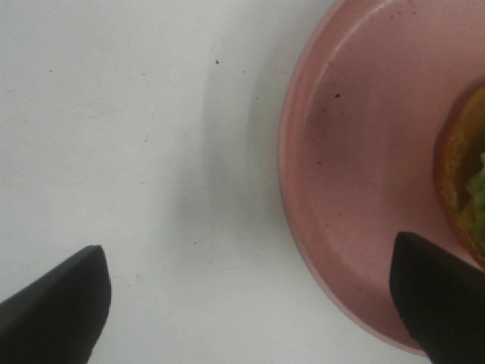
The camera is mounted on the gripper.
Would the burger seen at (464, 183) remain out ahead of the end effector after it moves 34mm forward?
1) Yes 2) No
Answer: 1) Yes
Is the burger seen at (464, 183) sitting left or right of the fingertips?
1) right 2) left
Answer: 1) right
